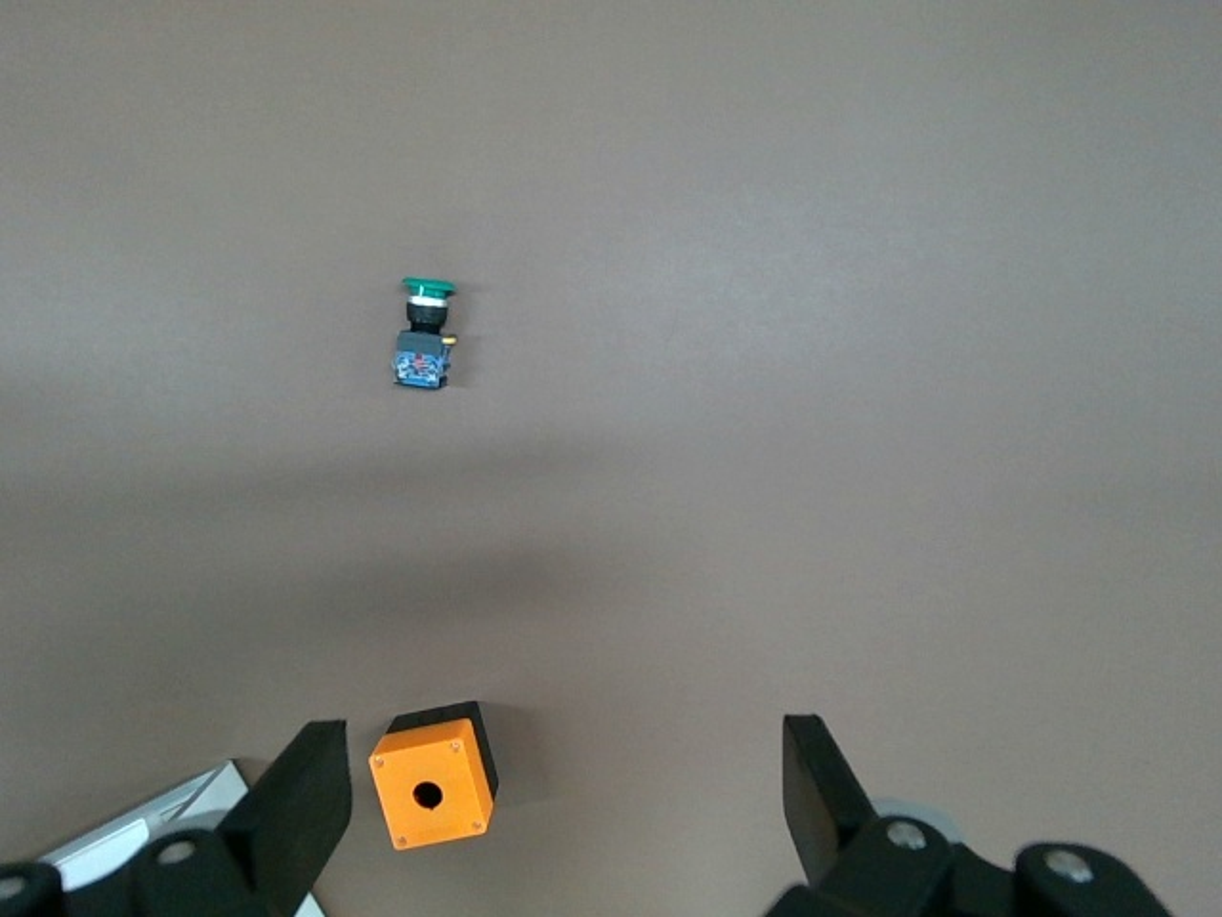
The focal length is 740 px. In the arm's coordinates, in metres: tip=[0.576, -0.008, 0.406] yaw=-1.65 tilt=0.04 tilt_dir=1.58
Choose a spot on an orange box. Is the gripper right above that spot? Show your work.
Orange box: pixel (434, 774)
Spot straight below the gripper: (615, 474)
Error right in the picture: about -0.136 m
Error up in the picture: about -0.215 m
Picture right, in the arm's axes = (cos(yaw), sin(yaw)) = (cos(-1.65), sin(-1.65)) = (-0.079, -0.997)
Picture up, in the arm's axes = (-sin(yaw), cos(yaw)) = (0.997, -0.079)
Move = error right * picture right + error up * picture up = -0.136 * (-0.079, -0.997) + (-0.215) * (0.997, -0.079) = (-0.204, 0.153) m
Goal = tip + move = (0.576, -0.008) + (-0.204, 0.153) = (0.372, 0.145) m
Distance to move = sqrt((-0.204)^2 + 0.153^2) = 0.255 m
Lined up (within 0.02 m)? 0.255 >= 0.02, so no
